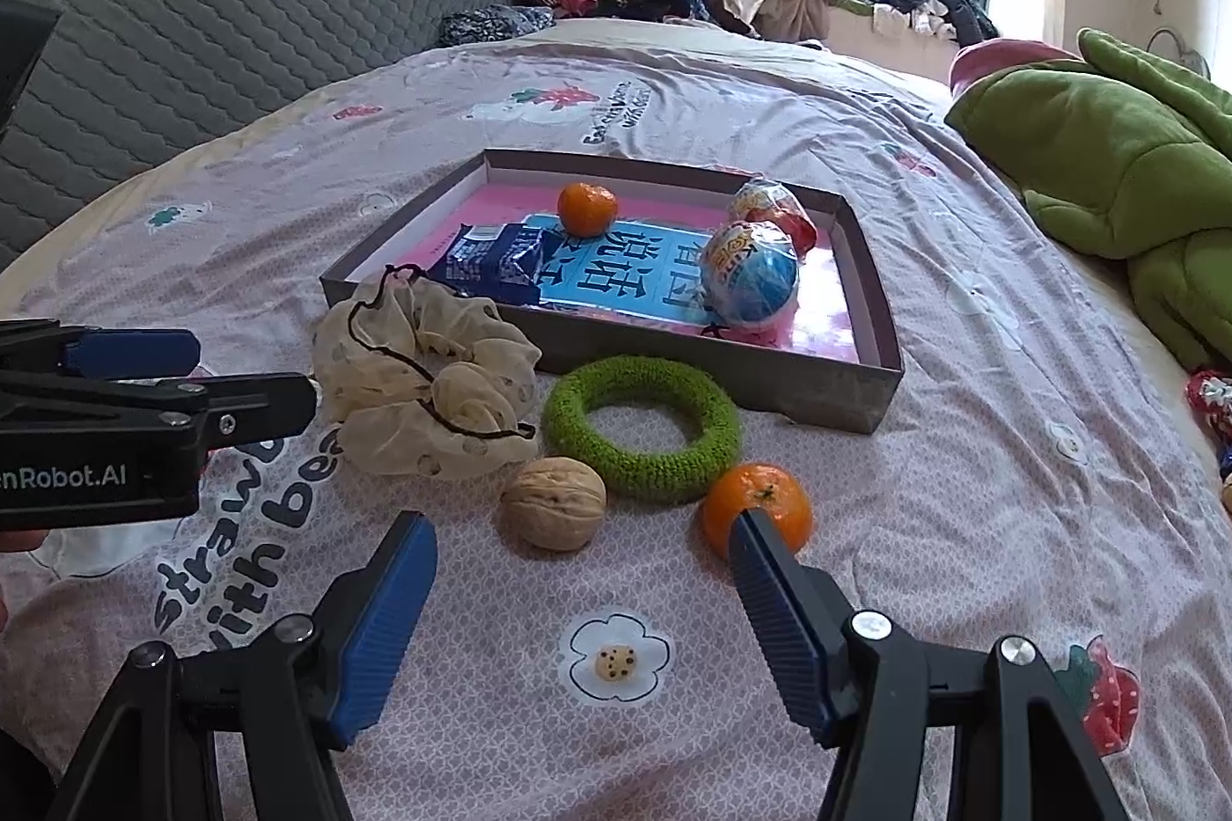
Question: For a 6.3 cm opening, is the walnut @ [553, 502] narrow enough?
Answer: Yes

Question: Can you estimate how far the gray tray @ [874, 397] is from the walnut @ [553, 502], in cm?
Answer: The distance is about 15.3 cm.

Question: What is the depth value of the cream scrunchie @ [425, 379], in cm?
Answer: Close to 19.5 cm.

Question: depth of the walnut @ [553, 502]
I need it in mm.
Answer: About 172 mm from the camera.

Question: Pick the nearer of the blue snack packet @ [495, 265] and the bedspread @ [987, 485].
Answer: Going with the bedspread.

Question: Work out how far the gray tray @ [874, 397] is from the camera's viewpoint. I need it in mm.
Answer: About 221 mm from the camera.

